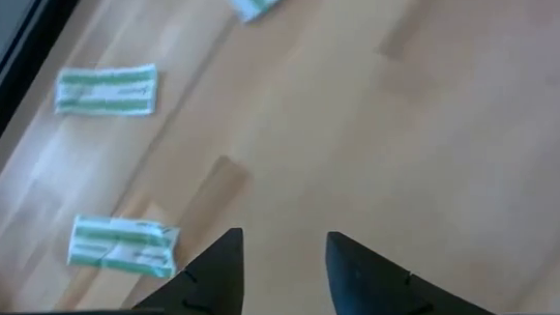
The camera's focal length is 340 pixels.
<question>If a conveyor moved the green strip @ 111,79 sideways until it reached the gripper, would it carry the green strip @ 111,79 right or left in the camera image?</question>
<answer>right</answer>
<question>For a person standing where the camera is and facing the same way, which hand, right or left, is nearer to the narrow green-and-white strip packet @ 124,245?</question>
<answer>left</answer>
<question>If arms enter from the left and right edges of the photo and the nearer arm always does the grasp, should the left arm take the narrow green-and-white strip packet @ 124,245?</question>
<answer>yes</answer>
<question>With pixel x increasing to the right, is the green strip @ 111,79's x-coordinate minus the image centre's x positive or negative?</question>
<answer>negative</answer>
